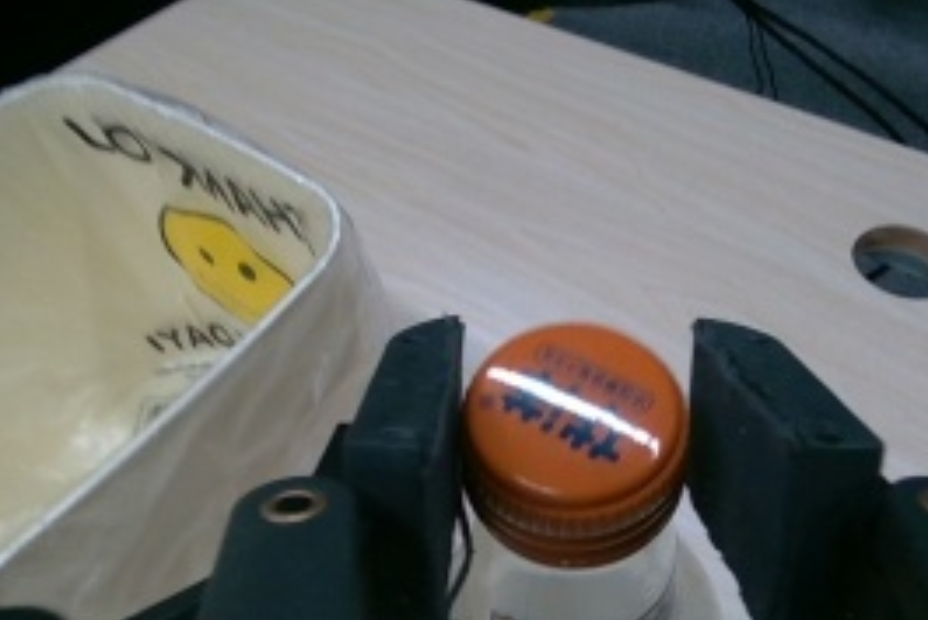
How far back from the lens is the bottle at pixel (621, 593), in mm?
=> Its depth is about 94 mm.
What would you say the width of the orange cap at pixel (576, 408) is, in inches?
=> About 1.0 in across.
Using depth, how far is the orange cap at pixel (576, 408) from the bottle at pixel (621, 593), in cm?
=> The distance is about 2.5 cm.
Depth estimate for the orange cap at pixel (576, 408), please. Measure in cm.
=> Roughly 9.0 cm.
